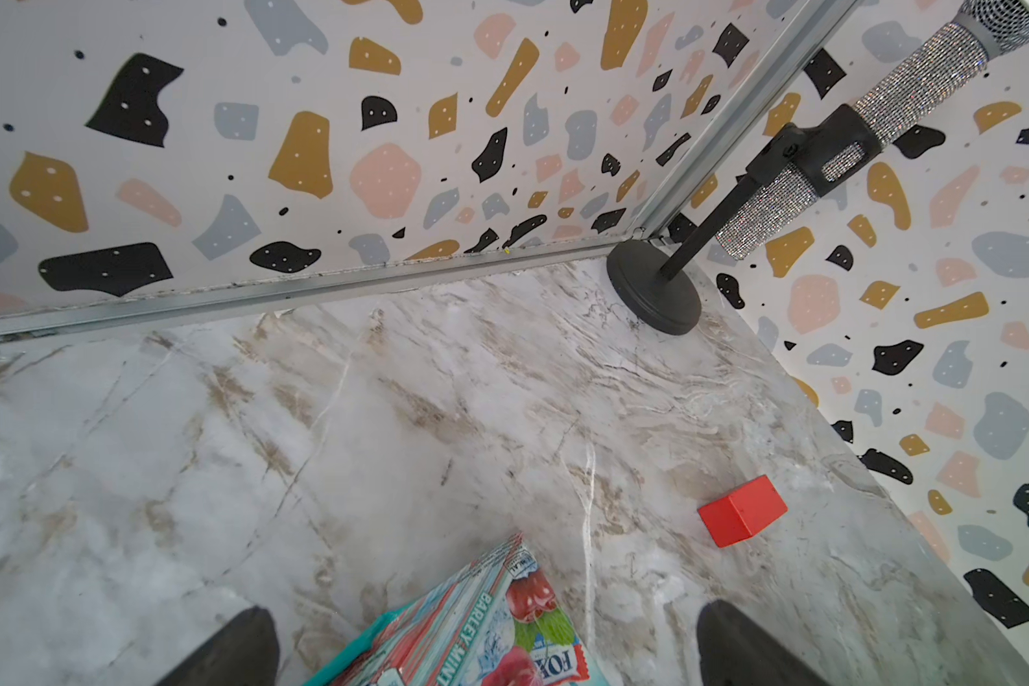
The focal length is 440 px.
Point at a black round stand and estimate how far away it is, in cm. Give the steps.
Pixel: (664, 302)
Endpoints: (615, 246), (691, 328)
Size in the image = sqrt((691 - 615)^2 + (328 - 246)^2) = 112 px
True size: about 10.5 cm
Depth = focal length * true size / size in the image = 440 * 10.5 / 112 = 41.2 cm
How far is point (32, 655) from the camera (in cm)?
14.6
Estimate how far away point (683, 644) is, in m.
0.257
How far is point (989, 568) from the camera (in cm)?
43.6
